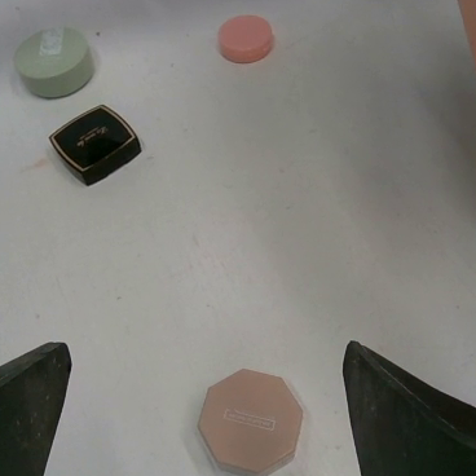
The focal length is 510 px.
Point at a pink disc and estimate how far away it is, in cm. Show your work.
Pixel: (245, 35)
Endpoints: (219, 39), (273, 39)
Span in the image = 273 - 219 = 54 px
Physical span ~ 5.5 cm
Distance = focal length * physical span / span in the image = 510 * 5.5 / 54 = 51.9 cm
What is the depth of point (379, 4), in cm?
53.9
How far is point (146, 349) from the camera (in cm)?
38.0
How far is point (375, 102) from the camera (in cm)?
47.4
